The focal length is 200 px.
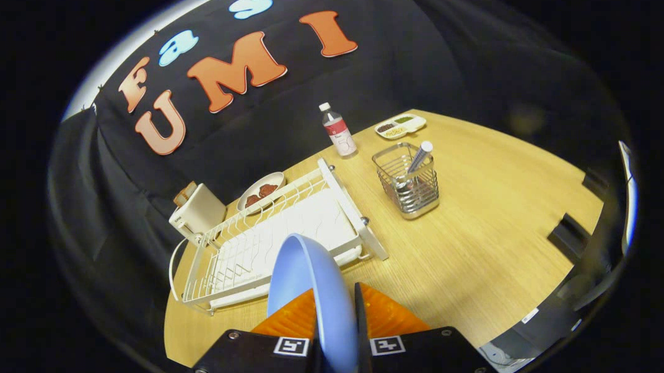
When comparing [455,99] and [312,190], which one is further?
[455,99]

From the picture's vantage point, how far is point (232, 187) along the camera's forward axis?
84.2 cm

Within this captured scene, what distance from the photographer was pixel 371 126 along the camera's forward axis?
0.81m

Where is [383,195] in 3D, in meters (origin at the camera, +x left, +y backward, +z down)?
(-0.103, -0.401, 0.021)

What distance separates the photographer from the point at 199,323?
26.8 cm

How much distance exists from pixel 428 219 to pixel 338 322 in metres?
0.26

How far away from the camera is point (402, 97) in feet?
2.46

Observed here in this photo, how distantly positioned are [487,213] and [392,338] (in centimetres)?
27.7

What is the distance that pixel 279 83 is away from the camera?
65.4 centimetres

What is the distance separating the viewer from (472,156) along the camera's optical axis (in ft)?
1.24

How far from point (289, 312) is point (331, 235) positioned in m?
0.26

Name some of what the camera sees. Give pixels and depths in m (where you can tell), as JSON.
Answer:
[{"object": "wire basket", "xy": [409, 185]}, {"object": "blue plate", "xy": [308, 281]}, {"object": "worktop", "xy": [494, 237], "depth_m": 0.199}, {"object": "white dish rack", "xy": [258, 244], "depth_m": 0.430}, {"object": "spoon", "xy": [418, 156]}]

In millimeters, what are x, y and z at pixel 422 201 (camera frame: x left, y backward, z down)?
(-137, -286, 24)

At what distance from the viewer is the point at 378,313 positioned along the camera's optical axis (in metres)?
0.09

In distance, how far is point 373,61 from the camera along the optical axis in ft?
2.15

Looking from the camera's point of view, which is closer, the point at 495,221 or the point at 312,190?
the point at 495,221

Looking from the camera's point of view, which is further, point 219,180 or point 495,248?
point 219,180

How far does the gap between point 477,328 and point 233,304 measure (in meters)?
0.39
